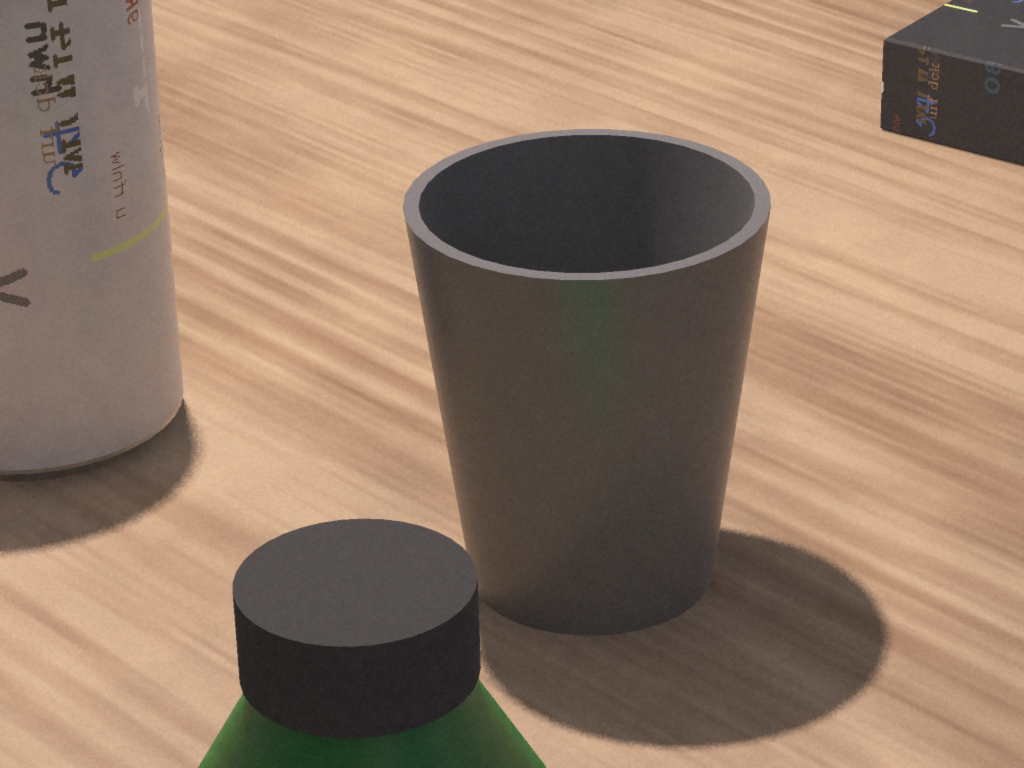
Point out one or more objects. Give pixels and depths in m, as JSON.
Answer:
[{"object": "cup", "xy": [589, 363], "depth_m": 0.557}]

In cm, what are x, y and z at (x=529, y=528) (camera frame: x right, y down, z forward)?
(0.3, 2.8, 58.3)

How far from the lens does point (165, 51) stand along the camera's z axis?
87.9cm

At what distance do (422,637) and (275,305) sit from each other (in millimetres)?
376

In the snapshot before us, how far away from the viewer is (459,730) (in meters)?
0.370

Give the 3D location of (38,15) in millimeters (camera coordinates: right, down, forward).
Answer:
(-95, -74, 604)

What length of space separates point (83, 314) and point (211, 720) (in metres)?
0.108

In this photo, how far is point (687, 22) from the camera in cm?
89.0

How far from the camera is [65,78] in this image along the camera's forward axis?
2.011ft

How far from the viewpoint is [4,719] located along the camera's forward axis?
573 millimetres

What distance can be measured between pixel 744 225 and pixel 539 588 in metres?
0.081

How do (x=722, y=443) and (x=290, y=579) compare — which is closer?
(x=290, y=579)

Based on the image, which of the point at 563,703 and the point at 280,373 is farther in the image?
the point at 280,373

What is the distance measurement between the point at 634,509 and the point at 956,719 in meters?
0.072

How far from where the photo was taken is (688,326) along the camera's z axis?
0.559 meters

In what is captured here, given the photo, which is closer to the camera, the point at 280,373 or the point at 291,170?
the point at 280,373

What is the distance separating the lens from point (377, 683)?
1.178 feet

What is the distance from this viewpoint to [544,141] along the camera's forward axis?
23.85 inches
